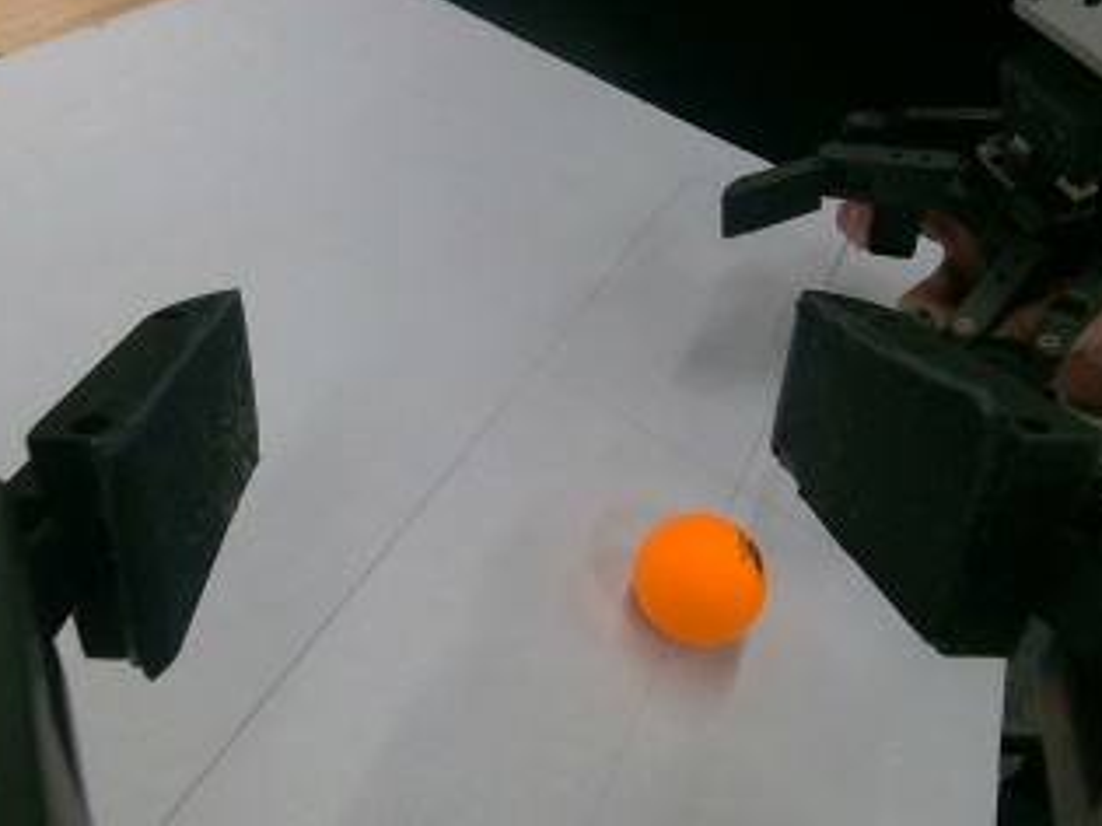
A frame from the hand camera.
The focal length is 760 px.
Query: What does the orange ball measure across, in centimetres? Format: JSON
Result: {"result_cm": 3.8}
